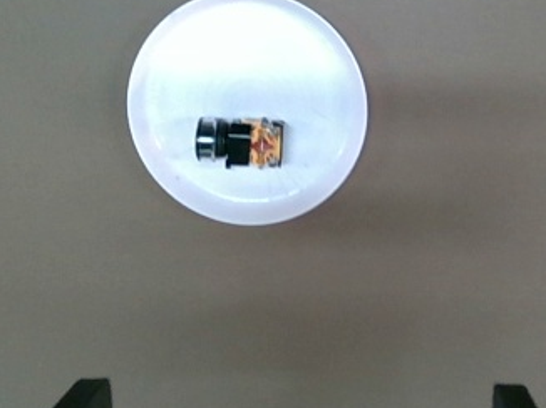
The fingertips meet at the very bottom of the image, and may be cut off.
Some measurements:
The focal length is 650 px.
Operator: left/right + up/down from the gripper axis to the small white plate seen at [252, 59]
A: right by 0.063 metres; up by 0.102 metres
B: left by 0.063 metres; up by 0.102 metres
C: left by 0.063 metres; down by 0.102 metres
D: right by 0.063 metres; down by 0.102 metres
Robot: B
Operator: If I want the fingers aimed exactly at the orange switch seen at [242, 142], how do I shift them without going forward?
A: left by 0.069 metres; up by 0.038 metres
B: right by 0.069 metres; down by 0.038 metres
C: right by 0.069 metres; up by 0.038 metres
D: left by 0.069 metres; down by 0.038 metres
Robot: A
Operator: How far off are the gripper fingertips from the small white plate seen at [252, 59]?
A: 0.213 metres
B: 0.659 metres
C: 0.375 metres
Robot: C
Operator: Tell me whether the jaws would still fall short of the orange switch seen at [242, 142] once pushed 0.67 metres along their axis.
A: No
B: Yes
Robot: A
